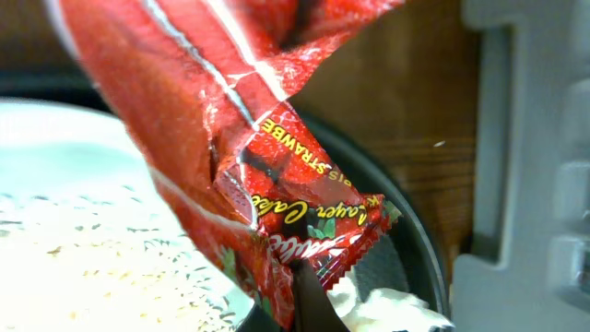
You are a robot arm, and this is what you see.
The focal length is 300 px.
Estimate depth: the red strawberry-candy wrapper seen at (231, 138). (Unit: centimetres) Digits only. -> 10.1
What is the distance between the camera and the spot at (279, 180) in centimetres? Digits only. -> 10.0
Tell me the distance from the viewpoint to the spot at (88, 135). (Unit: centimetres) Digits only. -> 11.1
